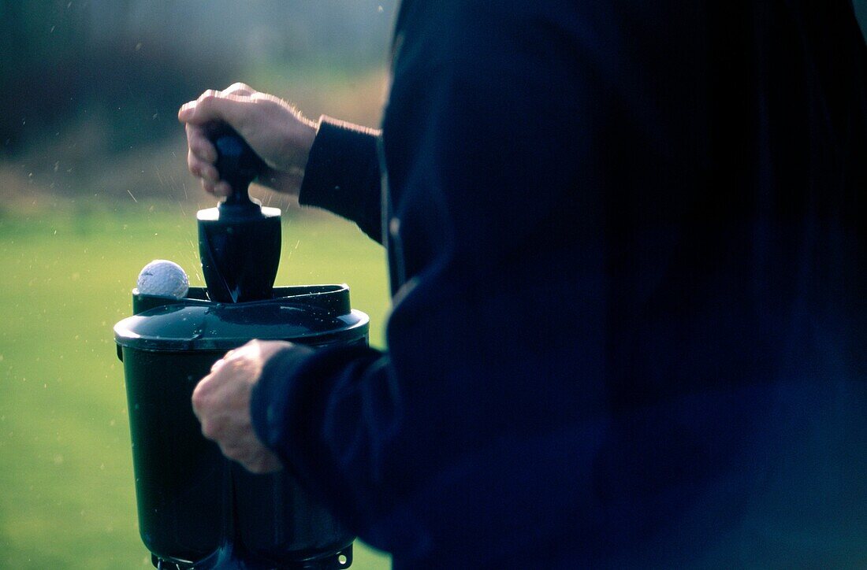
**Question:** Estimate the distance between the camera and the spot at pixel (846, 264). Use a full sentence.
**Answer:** From where the picture was taken, the spot at pixel (846, 264) is about 38.7 in away.

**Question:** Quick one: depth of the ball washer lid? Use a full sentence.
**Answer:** As far as I can tell, the ball washer lid is 40.6 in from the camera.

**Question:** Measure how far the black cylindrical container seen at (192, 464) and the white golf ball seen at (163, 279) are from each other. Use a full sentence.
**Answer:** The 3D distance between the black cylindrical container seen at (192, 464) and the white golf ball seen at (163, 279) comes to 6.4 in.

